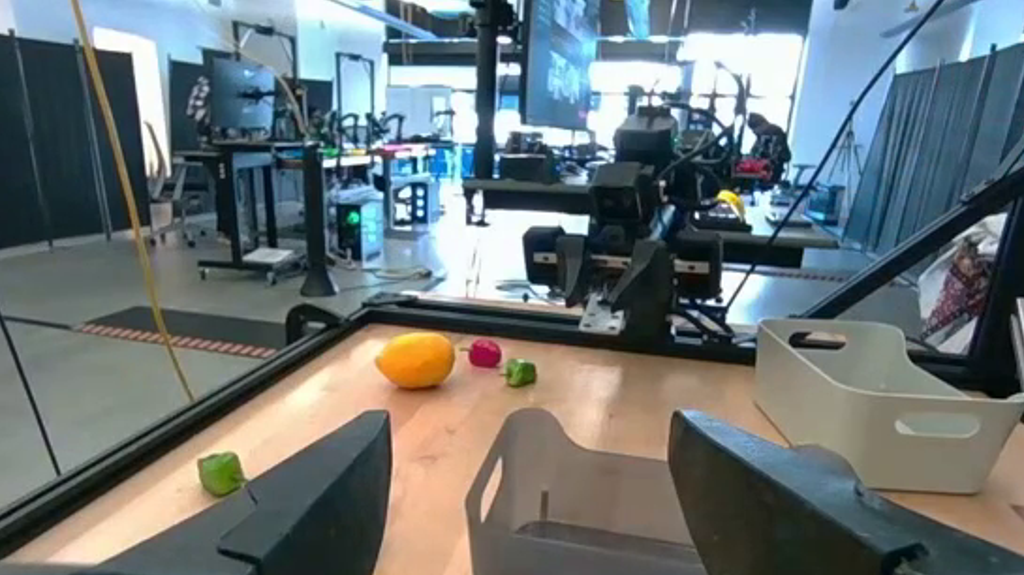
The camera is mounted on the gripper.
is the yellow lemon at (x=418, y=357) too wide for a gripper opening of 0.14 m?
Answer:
No.
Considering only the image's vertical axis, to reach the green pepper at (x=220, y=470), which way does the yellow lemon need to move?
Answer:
down
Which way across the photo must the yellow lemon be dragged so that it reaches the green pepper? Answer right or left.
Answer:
left
